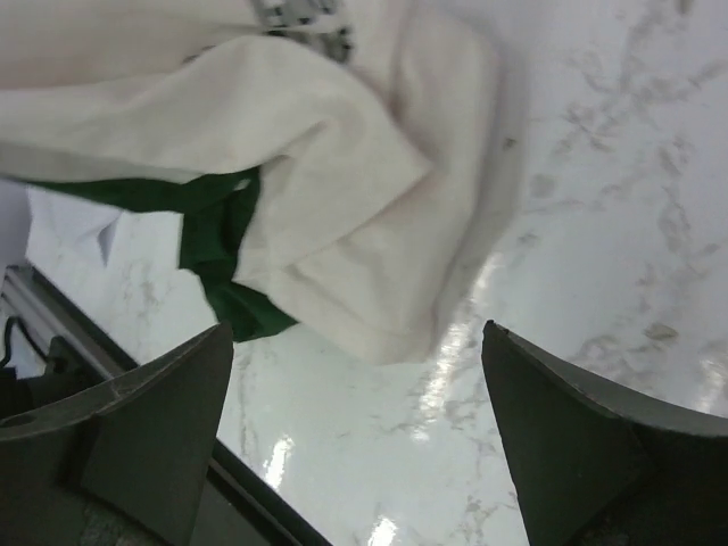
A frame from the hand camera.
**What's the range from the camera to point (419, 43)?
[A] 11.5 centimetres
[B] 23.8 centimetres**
[B]

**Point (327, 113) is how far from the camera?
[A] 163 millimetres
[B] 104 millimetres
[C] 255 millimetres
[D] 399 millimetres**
[C]

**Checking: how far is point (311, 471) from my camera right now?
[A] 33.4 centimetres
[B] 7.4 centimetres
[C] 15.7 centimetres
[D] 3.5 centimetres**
[A]

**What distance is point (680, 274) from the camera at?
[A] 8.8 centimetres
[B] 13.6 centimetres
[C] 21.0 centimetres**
[C]

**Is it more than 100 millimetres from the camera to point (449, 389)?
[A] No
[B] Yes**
[B]

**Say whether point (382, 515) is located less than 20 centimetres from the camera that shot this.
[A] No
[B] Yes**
[A]

